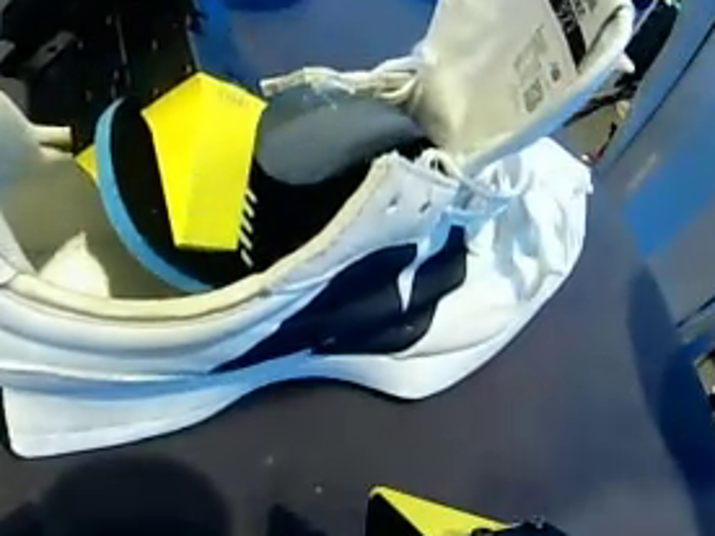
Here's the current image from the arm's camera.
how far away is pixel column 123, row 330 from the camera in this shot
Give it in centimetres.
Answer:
around 11.8 cm
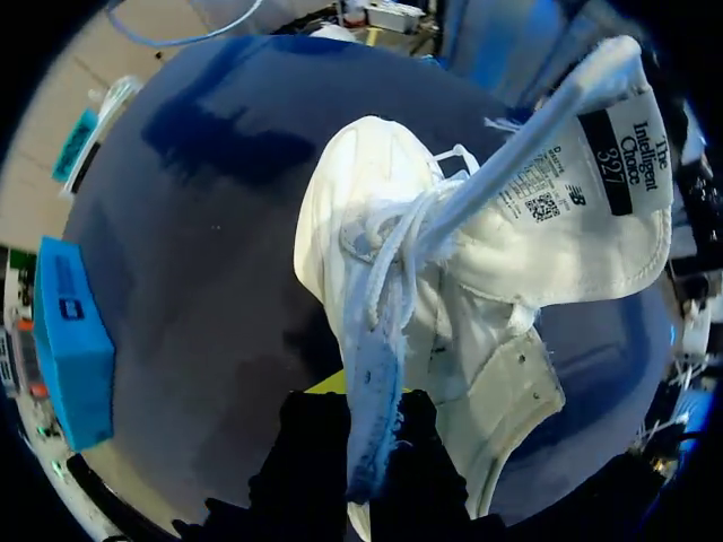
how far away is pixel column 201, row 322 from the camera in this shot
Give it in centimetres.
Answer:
around 21.7 cm
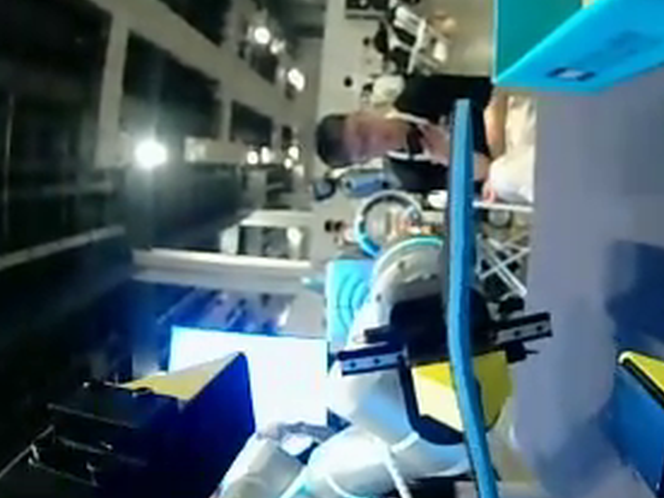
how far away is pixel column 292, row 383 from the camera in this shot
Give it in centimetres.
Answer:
around 195.9 cm
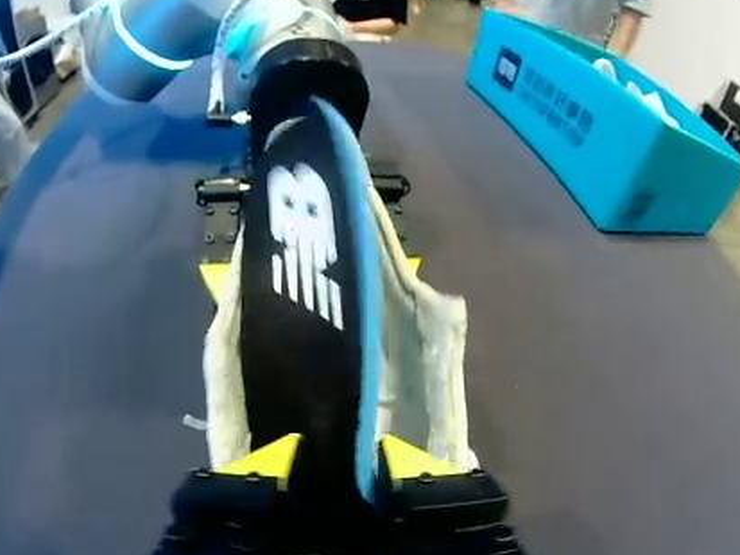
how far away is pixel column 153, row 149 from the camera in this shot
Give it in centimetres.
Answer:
around 33.4 cm
